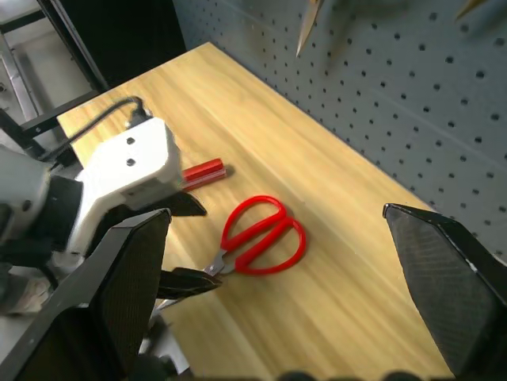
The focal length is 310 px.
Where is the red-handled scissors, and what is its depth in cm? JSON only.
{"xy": [279, 221], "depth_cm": 34.2}
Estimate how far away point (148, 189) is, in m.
0.178
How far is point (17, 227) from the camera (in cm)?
17.0
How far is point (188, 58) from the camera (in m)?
0.559
